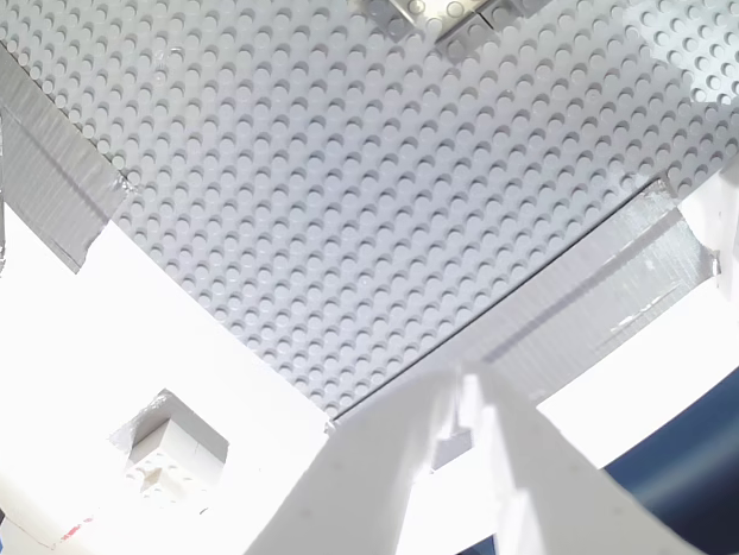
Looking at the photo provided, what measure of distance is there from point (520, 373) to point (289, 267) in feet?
0.31

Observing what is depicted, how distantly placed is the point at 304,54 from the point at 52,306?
146 millimetres

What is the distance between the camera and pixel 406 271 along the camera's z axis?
0.22 metres

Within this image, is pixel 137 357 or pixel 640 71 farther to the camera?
pixel 137 357

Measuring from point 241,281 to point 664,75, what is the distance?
0.16m

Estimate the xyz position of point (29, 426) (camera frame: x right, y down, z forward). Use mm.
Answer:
(-172, 77, 270)

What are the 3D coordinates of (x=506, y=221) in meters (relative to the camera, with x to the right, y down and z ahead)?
(0.045, -0.018, 0.206)

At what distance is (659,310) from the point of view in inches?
8.63

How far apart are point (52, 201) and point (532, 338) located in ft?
0.61

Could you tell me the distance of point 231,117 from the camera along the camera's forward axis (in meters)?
0.20

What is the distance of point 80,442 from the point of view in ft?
0.89

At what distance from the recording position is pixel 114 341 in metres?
0.24

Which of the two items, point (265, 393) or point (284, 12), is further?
point (265, 393)

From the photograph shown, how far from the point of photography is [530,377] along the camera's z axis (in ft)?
0.77

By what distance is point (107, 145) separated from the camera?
20.3 cm

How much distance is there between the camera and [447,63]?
0.19m

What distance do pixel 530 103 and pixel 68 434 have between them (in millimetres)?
250

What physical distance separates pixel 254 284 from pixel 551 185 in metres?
0.11

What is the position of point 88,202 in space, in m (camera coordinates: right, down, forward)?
(-0.104, -0.026, 0.214)

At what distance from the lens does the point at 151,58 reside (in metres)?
0.19
